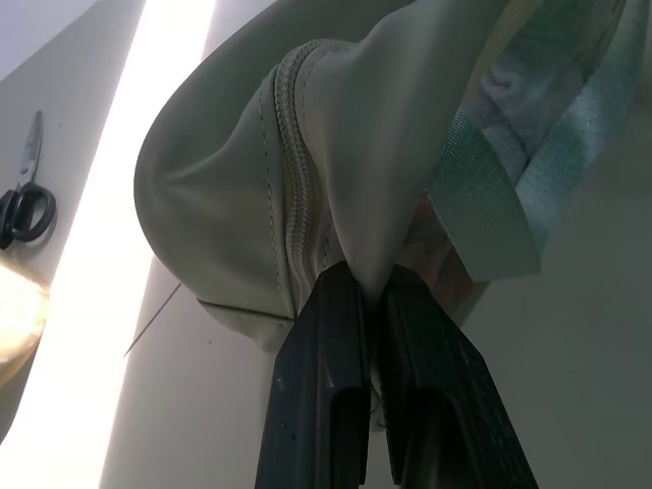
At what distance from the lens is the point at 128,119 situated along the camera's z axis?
1.169 feet

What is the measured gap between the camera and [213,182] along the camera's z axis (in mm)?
112

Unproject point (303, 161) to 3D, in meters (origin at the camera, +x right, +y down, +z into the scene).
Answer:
(-0.006, -0.020, 0.097)

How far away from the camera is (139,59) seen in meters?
0.406

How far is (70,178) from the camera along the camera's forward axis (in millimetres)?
333

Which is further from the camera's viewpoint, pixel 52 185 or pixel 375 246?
pixel 52 185

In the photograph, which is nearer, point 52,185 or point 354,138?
point 354,138

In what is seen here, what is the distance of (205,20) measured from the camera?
1.364 feet

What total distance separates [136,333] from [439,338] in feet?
0.765

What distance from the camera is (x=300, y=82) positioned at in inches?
3.62

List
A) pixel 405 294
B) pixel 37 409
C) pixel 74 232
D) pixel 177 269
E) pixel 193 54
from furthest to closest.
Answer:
1. pixel 193 54
2. pixel 74 232
3. pixel 37 409
4. pixel 177 269
5. pixel 405 294

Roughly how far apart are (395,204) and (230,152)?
53 millimetres

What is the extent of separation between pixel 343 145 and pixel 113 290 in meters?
0.245

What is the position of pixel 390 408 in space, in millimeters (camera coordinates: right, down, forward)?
(11, 29, 70)

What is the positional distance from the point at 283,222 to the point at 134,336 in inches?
7.48

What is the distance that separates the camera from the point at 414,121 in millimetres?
70

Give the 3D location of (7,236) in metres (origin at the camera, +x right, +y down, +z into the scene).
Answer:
(-0.244, -0.007, 0.303)

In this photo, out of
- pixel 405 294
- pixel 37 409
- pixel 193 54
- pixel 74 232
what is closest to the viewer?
pixel 405 294

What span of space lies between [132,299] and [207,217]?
0.581ft

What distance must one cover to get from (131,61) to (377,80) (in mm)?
422

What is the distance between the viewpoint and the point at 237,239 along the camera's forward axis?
118 mm

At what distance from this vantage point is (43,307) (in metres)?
0.266

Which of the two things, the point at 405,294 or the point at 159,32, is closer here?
the point at 405,294
